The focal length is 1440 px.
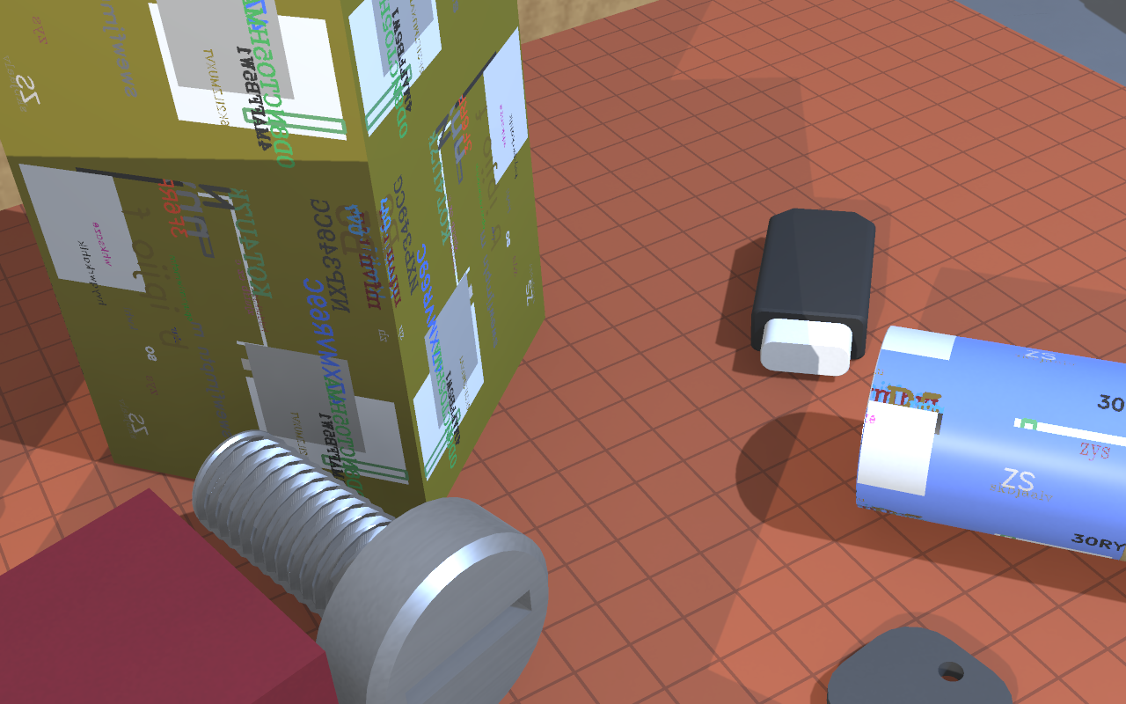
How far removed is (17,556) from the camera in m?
0.267

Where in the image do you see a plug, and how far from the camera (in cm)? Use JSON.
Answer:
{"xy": [814, 291], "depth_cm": 29.5}

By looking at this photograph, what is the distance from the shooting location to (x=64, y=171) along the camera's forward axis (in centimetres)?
23.8

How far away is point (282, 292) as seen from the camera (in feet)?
0.784

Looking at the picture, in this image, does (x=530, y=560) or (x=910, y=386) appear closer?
(x=530, y=560)

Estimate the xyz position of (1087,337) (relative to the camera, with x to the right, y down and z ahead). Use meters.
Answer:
(0.108, -0.003, 0.296)

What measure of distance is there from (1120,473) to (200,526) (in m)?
0.162

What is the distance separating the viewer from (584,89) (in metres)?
0.392

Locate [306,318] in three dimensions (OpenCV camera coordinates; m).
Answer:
(-0.043, -0.006, 0.241)

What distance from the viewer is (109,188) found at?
0.237 meters

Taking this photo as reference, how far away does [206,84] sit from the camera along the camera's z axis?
21.7 centimetres

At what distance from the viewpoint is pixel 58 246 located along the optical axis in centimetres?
25.0

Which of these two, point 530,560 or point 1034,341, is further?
point 1034,341

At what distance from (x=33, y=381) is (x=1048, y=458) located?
20.6cm

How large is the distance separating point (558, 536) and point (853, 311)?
0.254ft

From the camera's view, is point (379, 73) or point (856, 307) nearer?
point (379, 73)

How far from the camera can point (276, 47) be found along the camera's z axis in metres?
0.208
